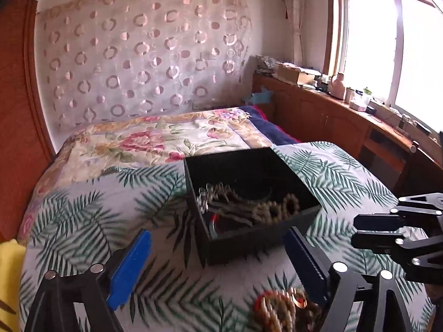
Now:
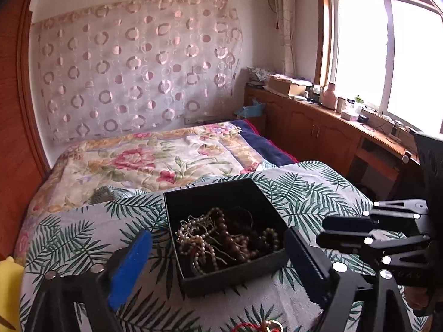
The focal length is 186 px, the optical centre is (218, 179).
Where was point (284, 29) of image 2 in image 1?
[293, 18]
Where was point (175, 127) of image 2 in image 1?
[183, 112]
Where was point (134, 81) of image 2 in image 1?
[142, 67]
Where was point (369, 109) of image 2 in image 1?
[377, 101]
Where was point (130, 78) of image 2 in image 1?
[138, 63]
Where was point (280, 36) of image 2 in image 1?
[289, 25]
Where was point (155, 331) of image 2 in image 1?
[172, 303]
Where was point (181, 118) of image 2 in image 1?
[189, 103]
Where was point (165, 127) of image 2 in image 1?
[173, 112]
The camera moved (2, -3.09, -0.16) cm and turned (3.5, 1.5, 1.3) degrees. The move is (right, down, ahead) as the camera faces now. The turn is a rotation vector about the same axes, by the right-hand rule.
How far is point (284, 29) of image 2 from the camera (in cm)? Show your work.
Match in image 1: (293, 18)
Lens distortion: too large to triangulate
Estimated depth ~ 141.4 cm
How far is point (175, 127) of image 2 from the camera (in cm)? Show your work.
Match in image 1: (183, 112)
Lens distortion: small
Without the rotation = (183, 112) rotated by (-3.5, -1.5, -1.3) degrees = (177, 125)
Shift in x = 177 - 175 = 2 px, too small to triangulate
Estimated depth ~ 199.2 cm
